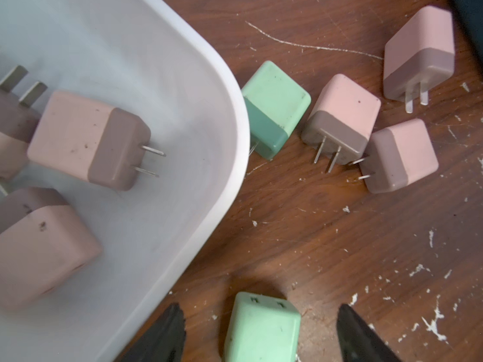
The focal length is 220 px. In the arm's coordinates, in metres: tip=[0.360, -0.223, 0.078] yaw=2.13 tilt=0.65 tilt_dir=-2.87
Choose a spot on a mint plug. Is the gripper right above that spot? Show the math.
Mint plug: at (262, 330)
Where the gripper would land: (239, 275)
Offset right in the image ≈ 0.010 m
Offset up in the image ≈ -0.023 m
Image right, in the arm's axes = (cos(yaw), sin(yaw)) = (cos(2.13), sin(2.13)) = (-0.531, 0.848)
Image up, in the arm's axes = (-sin(yaw), cos(yaw)) = (-0.848, -0.531)
Move = offset right × image right + offset up × image up = 0.010 × (-0.531, 0.848) + (-0.023) × (-0.848, -0.531) = (0.014, 0.021) m
Target = tip + move = (0.360, -0.223) + (0.014, 0.021) = (0.374, -0.202) m
Distance to move = √(0.014² + 0.021²) = 0.025 m
Lined up (within 0.02 m)? 0.025 ≥ 0.02, so no
